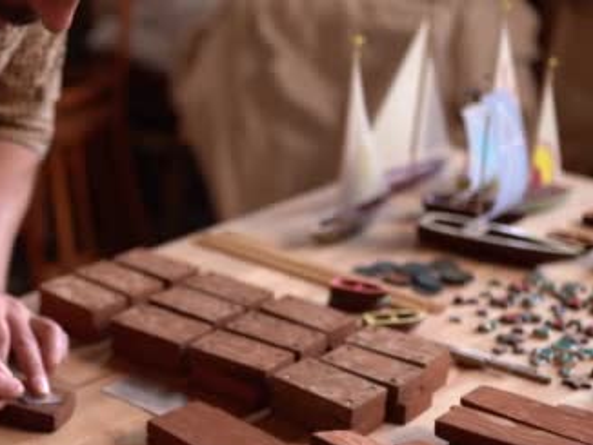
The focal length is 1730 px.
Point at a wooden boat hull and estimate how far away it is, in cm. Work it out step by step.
Location: (493, 242)
Endpoints: (419, 227), (582, 253)
Size in the image = sqrt((582 - 419)**2 + (253 - 227)**2) = 165 px
Physical size ~ 15.8 cm
Depth = focal length * physical size / size in the image = 1730 * 15.8 / 165 = 165.7 cm
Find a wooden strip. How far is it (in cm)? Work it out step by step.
Location: (299, 266)
Endpoints: (201, 237), (442, 311)
Size in the image = sqrt((442 - 201)**2 + (311 - 237)**2) = 252 px
Physical size ~ 24.4 cm
Depth = focal length * physical size / size in the image = 1730 * 24.4 / 252 = 167.5 cm
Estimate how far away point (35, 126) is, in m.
1.65
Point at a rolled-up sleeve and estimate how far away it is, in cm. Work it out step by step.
Location: (24, 93)
Endpoints: (2, 138), (51, 33)
Size in the image = sqrt((51 - 2)**2 + (138 - 33)**2) = 116 px
Physical size ~ 10.9 cm
Depth = focal length * physical size / size in the image = 1730 * 10.9 / 116 = 162.6 cm
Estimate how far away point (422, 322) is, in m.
1.52
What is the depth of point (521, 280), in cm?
160.8
